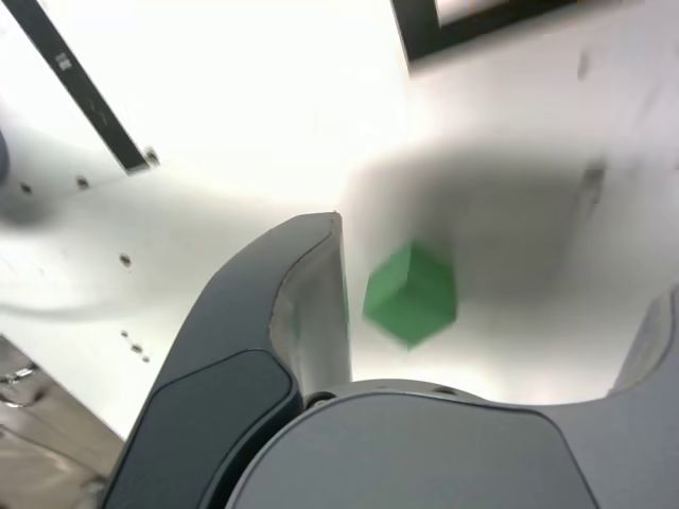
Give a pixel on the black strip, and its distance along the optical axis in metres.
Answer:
(86,89), 0.237 metres

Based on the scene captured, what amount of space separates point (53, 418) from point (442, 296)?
2758 mm

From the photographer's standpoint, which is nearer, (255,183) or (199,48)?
(199,48)

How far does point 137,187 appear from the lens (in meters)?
0.273

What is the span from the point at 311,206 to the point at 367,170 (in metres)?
0.043

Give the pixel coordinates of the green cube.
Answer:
(411, 296)

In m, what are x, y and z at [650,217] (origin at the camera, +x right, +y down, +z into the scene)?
(0.167, -0.020, 0.217)

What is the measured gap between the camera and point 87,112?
0.246 metres

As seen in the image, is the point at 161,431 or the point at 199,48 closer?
the point at 161,431

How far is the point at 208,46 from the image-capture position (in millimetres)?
208

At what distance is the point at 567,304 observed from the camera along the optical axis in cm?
26.3

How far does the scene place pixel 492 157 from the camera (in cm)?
21.4

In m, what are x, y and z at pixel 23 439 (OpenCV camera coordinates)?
(-1.875, 1.108, 2.464)

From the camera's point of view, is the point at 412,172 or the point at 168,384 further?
the point at 412,172

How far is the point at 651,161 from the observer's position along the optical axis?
0.200 metres

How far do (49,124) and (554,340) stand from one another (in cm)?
36.0

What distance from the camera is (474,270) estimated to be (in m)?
0.261

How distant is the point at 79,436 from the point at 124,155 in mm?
2861

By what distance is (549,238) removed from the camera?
0.237 metres
